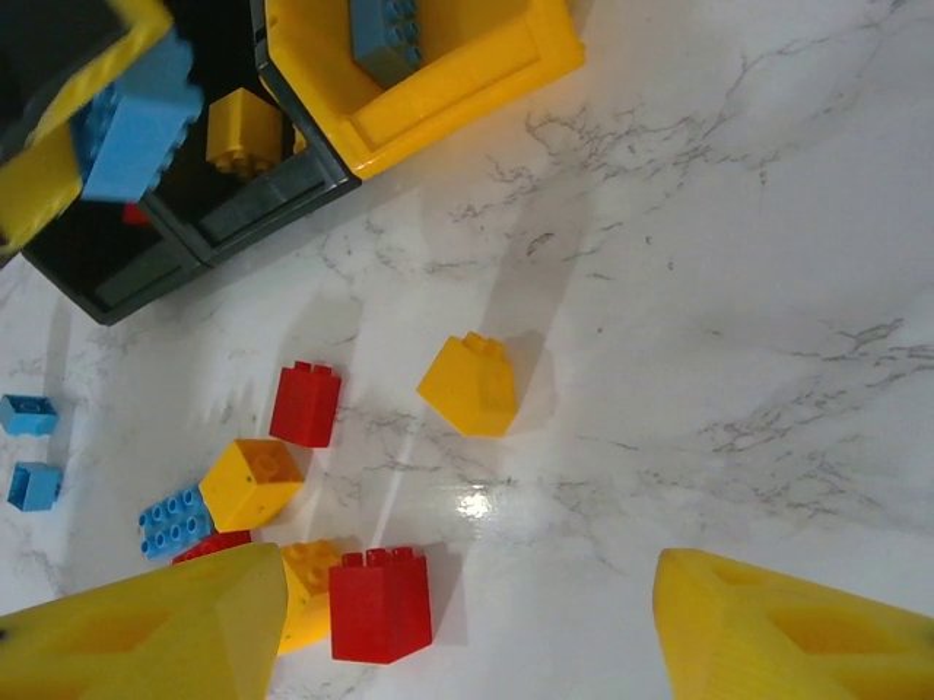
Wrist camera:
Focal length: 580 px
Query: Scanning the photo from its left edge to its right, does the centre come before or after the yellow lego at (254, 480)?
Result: after
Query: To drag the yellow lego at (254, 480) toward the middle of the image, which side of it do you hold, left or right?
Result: right
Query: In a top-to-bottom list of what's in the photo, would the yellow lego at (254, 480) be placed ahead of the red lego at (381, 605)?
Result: yes
